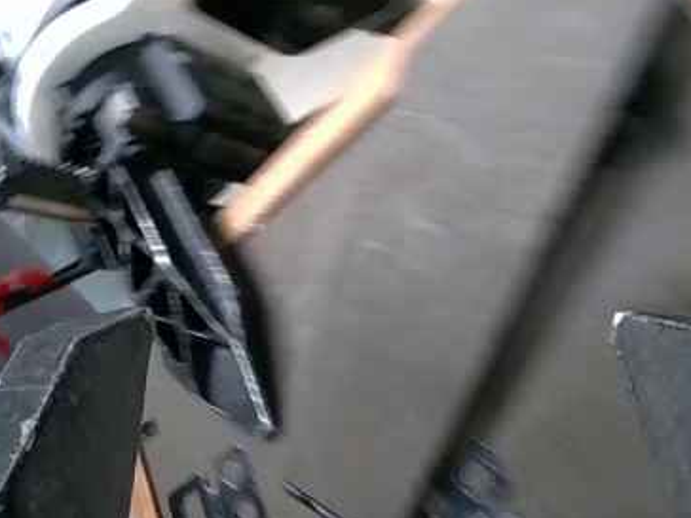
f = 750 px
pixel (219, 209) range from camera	165 mm
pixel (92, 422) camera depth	78 mm
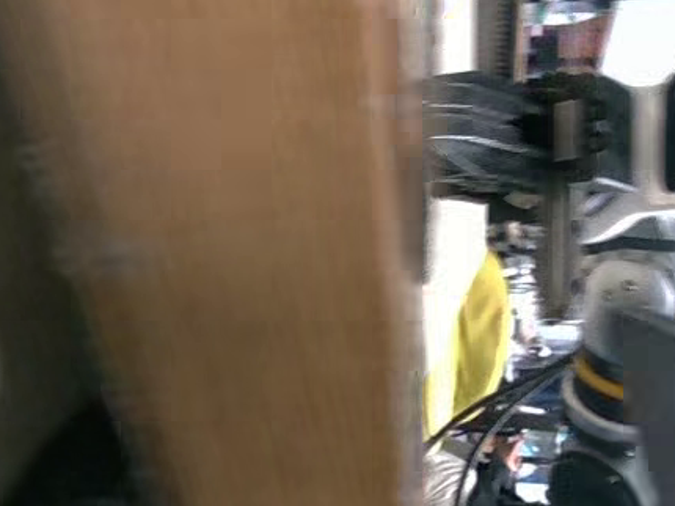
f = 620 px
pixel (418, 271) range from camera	67 mm
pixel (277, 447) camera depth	60 mm
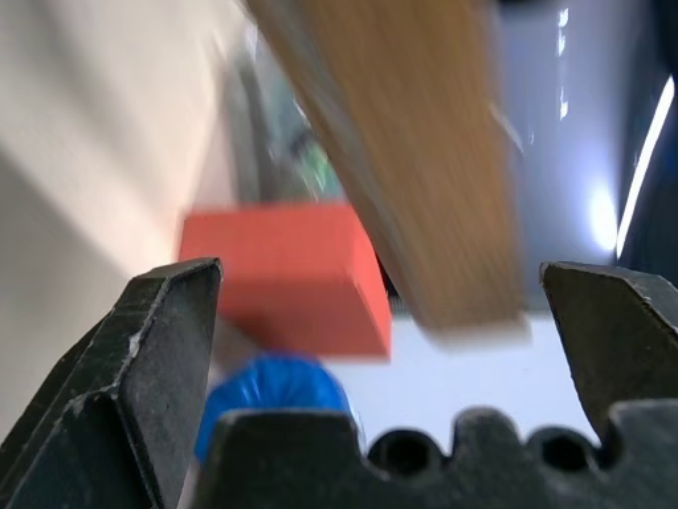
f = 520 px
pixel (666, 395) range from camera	66 mm
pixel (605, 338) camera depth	81 mm
